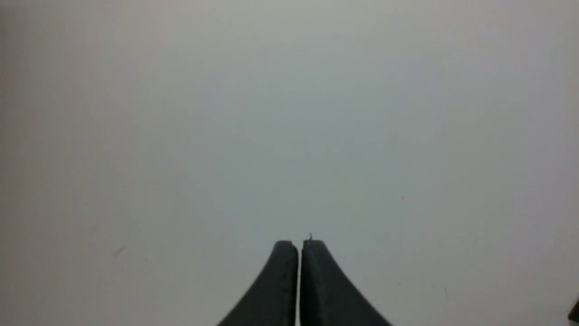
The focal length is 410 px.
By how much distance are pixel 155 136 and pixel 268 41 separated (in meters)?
0.191

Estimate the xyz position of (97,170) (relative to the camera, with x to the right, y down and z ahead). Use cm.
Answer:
(-25.7, 0.3, 54.5)

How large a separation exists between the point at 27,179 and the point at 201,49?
0.288m

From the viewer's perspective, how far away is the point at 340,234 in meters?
0.545

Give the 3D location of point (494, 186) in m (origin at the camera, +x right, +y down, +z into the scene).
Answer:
(0.262, 0.024, 0.529)

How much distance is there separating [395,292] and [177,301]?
0.961 feet

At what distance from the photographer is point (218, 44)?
0.508 metres

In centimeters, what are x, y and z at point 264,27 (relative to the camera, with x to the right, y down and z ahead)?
(-3.2, -17.2, 50.3)

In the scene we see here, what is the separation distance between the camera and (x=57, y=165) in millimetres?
542

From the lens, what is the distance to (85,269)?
1.820ft

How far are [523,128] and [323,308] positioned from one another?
51.7 centimetres

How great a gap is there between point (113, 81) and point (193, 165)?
0.476 ft

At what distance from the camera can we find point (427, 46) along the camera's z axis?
501 mm

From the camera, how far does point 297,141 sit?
0.529 meters

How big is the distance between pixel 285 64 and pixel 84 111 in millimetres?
266

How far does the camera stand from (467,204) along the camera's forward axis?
53.5 cm

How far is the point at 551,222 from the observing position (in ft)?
1.746

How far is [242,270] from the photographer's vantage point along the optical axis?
0.551m
